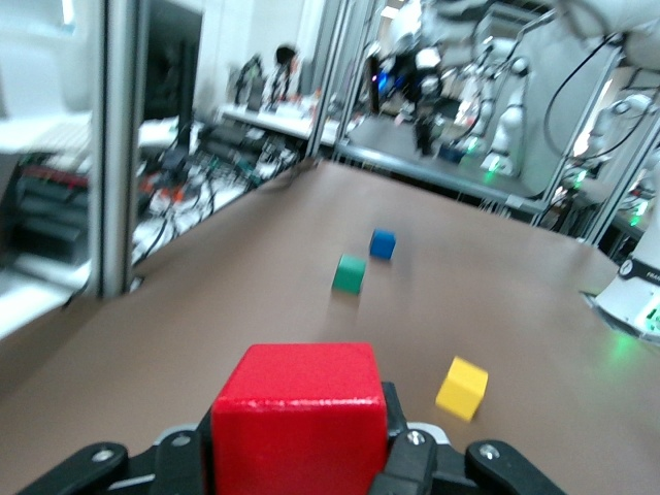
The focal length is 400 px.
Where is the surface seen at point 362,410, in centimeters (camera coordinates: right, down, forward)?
(0.8, 4.2, 10.6)

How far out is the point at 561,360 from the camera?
707 millimetres

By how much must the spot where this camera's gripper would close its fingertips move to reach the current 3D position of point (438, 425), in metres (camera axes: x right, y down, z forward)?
(0.142, 0.154, 0.331)

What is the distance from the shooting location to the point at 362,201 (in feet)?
4.343

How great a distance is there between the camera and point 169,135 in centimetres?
119.3

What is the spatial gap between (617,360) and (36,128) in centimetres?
153.6

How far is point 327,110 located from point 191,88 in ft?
2.095

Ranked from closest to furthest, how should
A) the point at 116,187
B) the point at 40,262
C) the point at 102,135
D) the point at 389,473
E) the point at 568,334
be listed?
1. the point at 389,473
2. the point at 102,135
3. the point at 116,187
4. the point at 40,262
5. the point at 568,334

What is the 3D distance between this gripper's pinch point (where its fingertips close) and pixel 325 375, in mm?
50

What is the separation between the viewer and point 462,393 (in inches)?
19.87

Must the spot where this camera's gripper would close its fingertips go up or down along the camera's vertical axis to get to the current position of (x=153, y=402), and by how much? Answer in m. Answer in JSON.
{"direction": "down", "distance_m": 0.101}

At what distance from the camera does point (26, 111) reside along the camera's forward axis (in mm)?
1130

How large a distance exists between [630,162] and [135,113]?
1.654 m

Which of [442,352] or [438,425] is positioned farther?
[442,352]

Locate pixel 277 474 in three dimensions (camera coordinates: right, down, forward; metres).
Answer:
(-0.015, 0.060, 0.108)

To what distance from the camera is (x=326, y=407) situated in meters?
0.106

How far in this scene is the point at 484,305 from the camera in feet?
2.741

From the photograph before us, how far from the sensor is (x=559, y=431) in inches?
21.31

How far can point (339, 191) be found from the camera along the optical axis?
1361mm

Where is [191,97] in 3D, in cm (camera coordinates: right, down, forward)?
(-39.7, -43.2, 111.0)

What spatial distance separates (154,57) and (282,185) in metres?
0.480

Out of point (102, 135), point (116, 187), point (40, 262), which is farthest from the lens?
point (40, 262)

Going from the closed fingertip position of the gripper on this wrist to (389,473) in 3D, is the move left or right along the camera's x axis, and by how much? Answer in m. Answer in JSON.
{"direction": "right", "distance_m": 0.023}

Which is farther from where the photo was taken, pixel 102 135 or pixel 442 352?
pixel 442 352

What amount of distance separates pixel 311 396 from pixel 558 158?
2543 mm

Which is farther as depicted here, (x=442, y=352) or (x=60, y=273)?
(x=442, y=352)

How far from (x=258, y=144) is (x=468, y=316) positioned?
3.166ft
